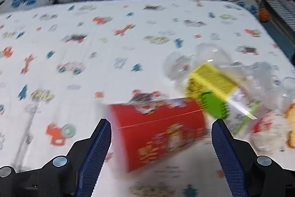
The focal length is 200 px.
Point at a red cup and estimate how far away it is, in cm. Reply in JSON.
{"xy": [160, 137], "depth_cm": 18.9}
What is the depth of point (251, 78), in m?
0.212
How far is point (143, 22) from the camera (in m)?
0.446
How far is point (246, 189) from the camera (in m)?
0.063
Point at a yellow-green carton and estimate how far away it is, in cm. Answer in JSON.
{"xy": [209, 88], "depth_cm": 25.6}
